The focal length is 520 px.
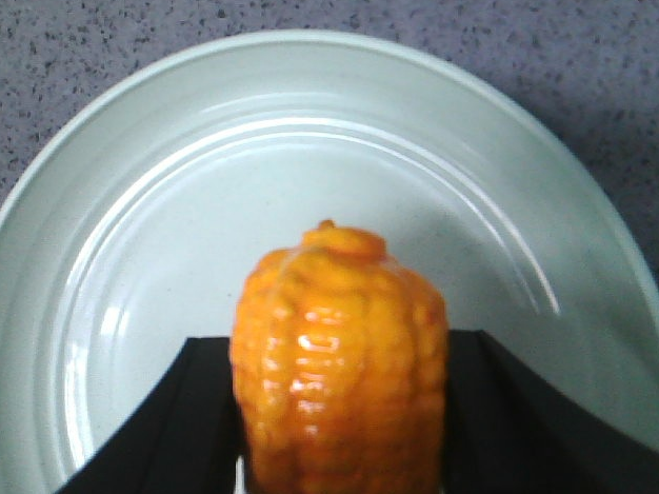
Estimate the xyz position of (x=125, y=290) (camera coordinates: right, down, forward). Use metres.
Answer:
(-0.070, 0.015, 0.179)

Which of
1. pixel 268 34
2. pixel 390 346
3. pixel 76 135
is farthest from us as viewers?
pixel 76 135

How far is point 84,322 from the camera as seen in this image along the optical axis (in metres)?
0.181

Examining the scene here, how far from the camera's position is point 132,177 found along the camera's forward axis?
18.2 centimetres

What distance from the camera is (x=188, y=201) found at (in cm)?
17.6

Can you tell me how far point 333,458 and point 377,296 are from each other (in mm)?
27

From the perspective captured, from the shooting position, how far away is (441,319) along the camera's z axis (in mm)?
95

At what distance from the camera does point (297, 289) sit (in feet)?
0.293

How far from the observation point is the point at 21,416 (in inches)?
6.94

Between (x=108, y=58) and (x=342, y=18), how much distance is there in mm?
87

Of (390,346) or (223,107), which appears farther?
(223,107)

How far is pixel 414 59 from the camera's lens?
143 millimetres

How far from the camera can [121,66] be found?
0.186 m

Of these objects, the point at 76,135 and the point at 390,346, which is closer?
the point at 390,346

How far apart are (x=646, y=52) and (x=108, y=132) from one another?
0.173 metres

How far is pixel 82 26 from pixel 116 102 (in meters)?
0.043

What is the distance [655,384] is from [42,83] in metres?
0.218

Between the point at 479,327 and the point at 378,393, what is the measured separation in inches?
2.87

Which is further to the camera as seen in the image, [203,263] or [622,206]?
[203,263]

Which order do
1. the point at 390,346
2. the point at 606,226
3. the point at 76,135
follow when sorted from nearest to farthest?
the point at 390,346 → the point at 606,226 → the point at 76,135

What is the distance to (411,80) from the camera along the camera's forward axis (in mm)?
146

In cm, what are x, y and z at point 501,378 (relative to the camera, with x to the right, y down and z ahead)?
(3.1, 2.3, 9.4)

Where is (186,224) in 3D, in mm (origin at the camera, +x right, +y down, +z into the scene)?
(-48, -8, 176)
